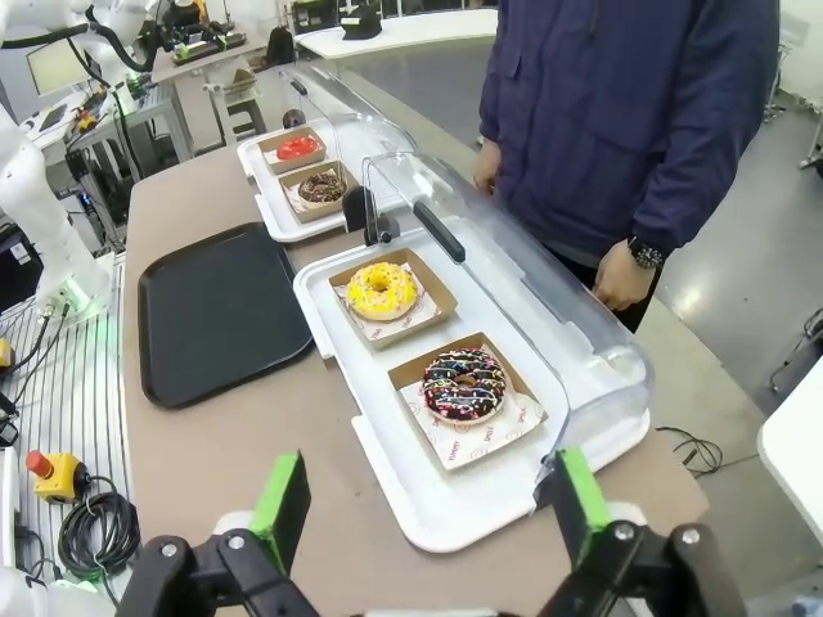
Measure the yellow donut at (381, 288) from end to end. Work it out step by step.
Actual span ~ 9.4 cm
Edge pixels: (347, 291), (417, 291)
Apparent span = 417 - 347 = 70 px
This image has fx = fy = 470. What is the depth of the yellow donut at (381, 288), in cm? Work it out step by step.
Depth = focal length * actual span / apparent span = 470 * 9.4 / 70 = 63.1 cm
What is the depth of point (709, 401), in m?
1.342
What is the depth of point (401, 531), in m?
0.428
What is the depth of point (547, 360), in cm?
49.5
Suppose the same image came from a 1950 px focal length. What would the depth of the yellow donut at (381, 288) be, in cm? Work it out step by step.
Depth = focal length * actual span / apparent span = 1950 * 9.4 / 70 = 261.9 cm
